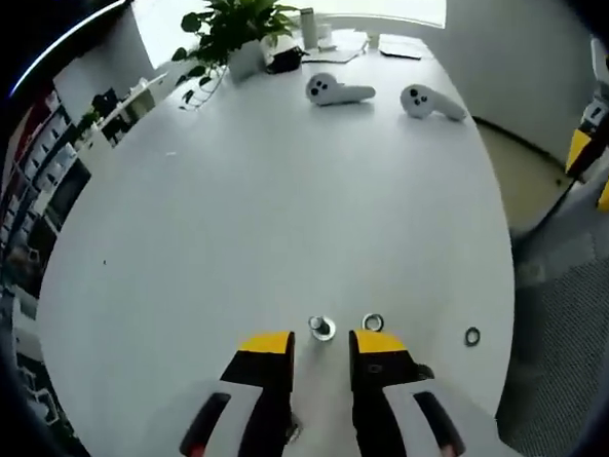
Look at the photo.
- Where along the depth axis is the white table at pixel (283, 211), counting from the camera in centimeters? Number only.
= 24.9
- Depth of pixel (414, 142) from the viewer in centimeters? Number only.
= 28.3
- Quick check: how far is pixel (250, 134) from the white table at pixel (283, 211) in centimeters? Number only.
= 19.8
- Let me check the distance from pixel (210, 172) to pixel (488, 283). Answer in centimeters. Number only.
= 40.4
